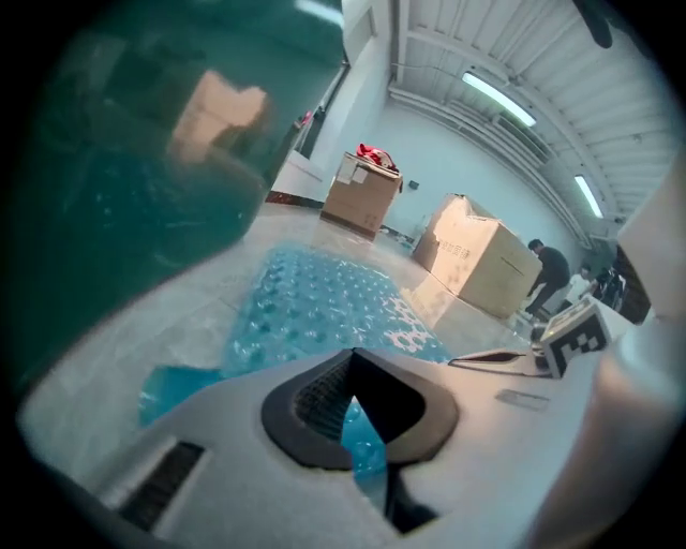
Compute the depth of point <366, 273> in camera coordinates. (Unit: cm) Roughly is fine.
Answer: 53cm
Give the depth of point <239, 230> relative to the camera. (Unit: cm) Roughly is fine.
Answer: 33cm
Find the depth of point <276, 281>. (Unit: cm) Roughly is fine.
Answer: 30cm
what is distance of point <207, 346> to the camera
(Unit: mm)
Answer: 135mm
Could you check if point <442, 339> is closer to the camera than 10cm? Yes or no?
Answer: No
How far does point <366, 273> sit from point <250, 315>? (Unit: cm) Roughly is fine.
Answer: 39cm
